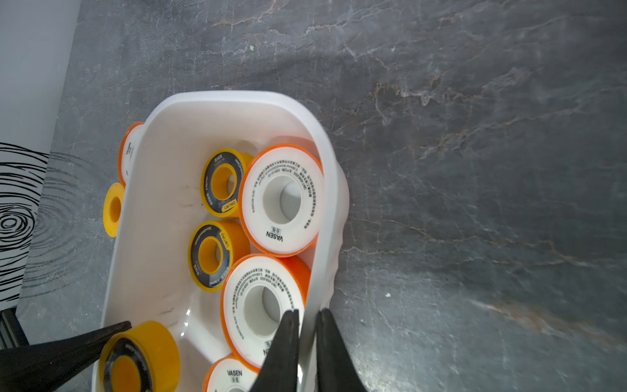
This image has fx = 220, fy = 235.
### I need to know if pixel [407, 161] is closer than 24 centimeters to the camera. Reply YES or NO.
YES

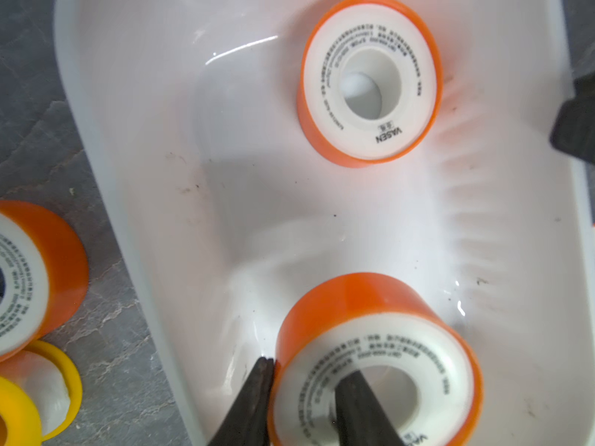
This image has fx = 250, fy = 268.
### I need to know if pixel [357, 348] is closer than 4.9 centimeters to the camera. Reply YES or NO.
NO

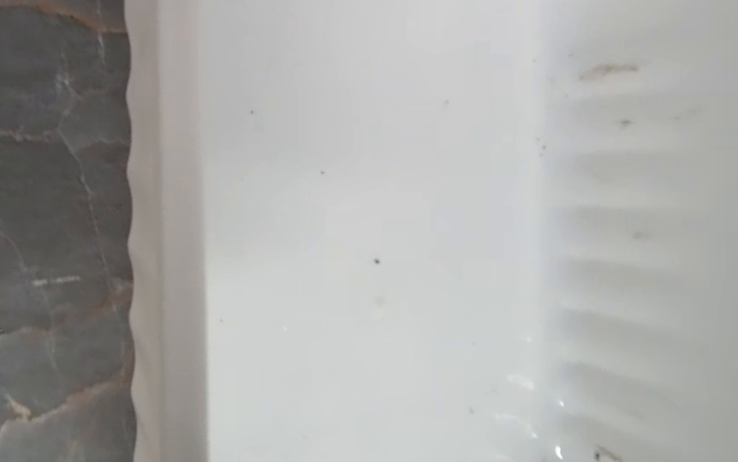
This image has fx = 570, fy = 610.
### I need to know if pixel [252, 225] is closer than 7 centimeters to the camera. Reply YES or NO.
NO

